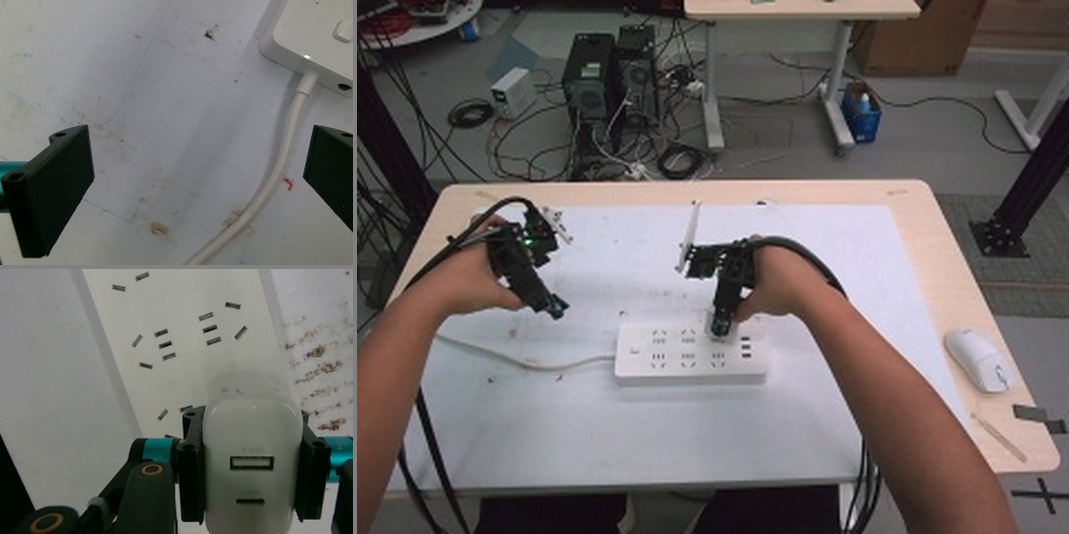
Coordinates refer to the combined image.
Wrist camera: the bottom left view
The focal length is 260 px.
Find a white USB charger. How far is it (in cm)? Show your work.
Position in the image: (252, 478)
Opposite edges: (205, 454), (298, 460)
Apparent size = √((298 − 205)² + (460 − 454)²) = 93 px
Real size ≈ 3.0 cm
Depth = focal length × real size / apparent size = 260 × 3.0 / 93 = 8.4 cm
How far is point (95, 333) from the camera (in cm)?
17.2
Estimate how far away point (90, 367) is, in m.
0.178
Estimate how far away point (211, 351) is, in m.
0.134
